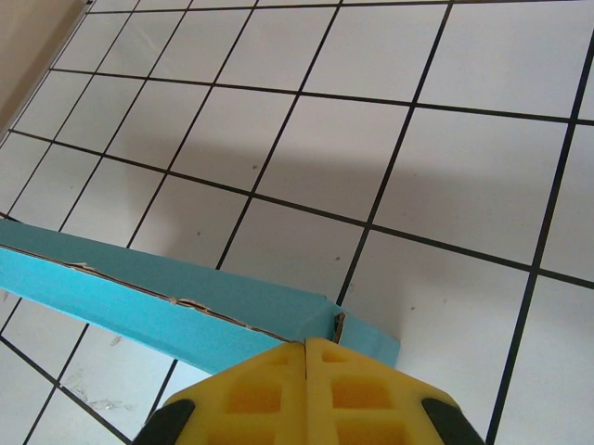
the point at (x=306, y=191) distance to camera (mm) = 278
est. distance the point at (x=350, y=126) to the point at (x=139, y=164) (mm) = 212
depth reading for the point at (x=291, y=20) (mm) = 354
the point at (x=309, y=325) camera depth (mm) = 102
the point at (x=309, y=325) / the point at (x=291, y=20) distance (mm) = 340
